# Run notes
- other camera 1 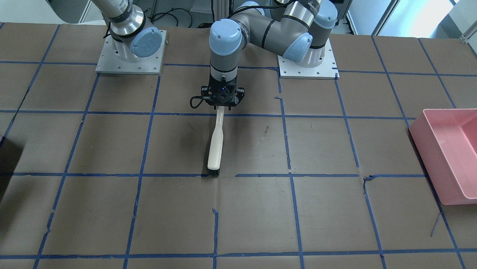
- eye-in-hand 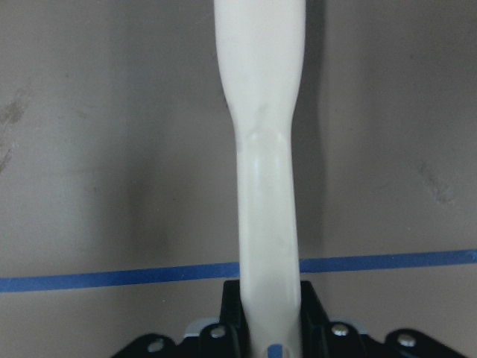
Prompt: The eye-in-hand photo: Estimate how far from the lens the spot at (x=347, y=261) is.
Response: 22.5 centimetres.

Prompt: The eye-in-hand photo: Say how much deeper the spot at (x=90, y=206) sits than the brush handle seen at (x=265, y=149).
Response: 7.0 centimetres.

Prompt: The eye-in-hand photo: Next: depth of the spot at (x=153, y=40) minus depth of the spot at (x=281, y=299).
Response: 5.9 centimetres.

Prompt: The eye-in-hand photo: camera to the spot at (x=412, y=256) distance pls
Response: 22.6 centimetres.

